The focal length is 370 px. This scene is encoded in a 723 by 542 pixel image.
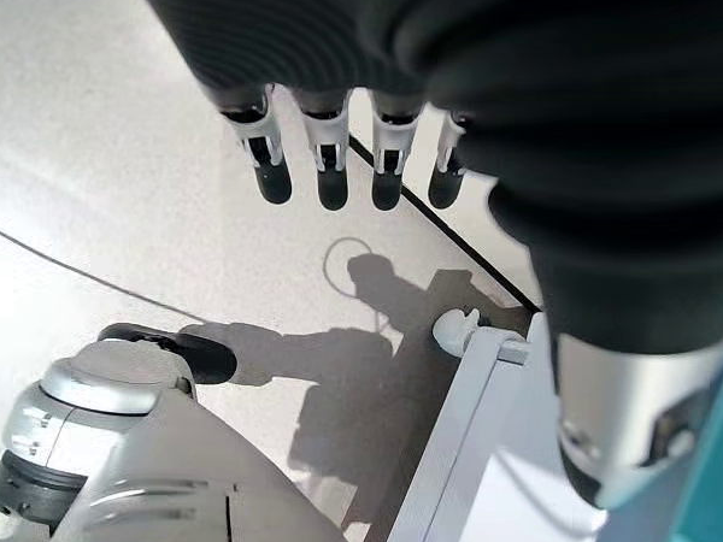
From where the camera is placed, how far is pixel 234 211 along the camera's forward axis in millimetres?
677

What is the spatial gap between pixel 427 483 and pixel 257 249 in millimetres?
521

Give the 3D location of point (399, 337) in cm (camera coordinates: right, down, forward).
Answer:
(8.7, 15.0, 81.8)

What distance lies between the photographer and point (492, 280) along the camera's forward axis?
94.7 centimetres

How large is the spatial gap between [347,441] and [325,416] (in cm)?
7.5

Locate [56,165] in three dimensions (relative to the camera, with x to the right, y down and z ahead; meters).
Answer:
(-0.451, -0.154, 0.563)

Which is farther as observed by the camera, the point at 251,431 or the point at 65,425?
the point at 251,431

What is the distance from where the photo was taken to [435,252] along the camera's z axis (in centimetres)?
88.0

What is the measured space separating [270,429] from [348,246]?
0.397 m

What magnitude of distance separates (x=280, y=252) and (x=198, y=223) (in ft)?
0.492

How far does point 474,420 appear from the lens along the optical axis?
628 mm

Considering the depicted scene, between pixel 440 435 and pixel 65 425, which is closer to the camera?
pixel 65 425

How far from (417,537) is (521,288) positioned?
64.8cm

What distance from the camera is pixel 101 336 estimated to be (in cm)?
53.8

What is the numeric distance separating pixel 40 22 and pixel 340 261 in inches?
23.06

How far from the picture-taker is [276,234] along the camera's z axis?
715 millimetres

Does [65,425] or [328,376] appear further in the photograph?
[328,376]

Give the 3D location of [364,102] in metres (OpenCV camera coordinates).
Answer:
(0.006, -0.297, 0.695)

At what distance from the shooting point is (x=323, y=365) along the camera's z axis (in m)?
0.734

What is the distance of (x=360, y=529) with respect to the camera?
736mm

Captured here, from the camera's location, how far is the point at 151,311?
588mm
